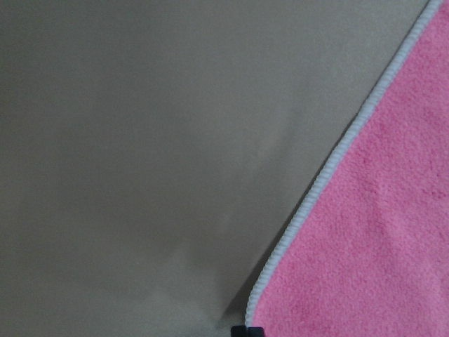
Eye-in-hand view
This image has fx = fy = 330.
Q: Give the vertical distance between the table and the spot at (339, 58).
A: 0.0 cm
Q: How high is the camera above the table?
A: 16.4 cm
